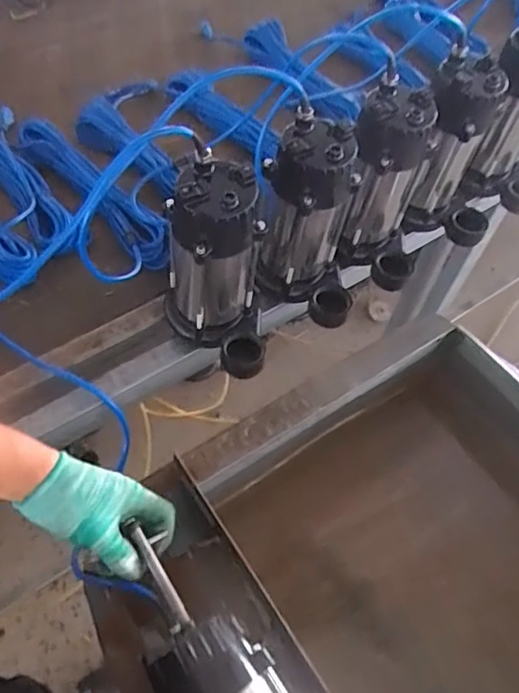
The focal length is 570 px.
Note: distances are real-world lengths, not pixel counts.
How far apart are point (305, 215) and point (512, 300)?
1.328 metres

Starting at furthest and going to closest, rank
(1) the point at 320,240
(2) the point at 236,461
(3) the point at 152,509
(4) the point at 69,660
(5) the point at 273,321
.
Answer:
1. (4) the point at 69,660
2. (5) the point at 273,321
3. (1) the point at 320,240
4. (2) the point at 236,461
5. (3) the point at 152,509

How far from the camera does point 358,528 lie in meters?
0.806

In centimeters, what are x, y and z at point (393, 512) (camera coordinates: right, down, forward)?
(18.1, 22.6, 80.6)

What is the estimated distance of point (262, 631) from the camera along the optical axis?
1.839ft

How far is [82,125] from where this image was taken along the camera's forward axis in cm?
91.4

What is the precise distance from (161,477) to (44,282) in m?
0.330

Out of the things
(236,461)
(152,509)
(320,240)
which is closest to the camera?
(152,509)

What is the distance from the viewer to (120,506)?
1.717 feet

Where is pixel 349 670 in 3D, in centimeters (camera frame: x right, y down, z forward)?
(11.5, 41.9, 76.7)

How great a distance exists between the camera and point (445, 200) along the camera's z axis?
856 millimetres

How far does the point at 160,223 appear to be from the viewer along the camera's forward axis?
771 millimetres

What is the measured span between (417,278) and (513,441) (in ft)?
1.662

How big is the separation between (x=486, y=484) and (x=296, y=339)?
35.97 inches

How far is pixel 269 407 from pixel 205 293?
0.162m

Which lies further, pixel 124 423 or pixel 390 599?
pixel 390 599

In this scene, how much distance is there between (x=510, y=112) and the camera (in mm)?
826

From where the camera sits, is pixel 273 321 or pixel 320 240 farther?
pixel 273 321

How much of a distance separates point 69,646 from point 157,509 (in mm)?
919

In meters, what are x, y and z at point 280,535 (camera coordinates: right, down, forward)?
(0.027, 0.257, 0.794)

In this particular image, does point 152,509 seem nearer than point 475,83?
Yes

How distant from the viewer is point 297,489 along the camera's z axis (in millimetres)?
805

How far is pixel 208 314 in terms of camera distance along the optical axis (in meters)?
0.703
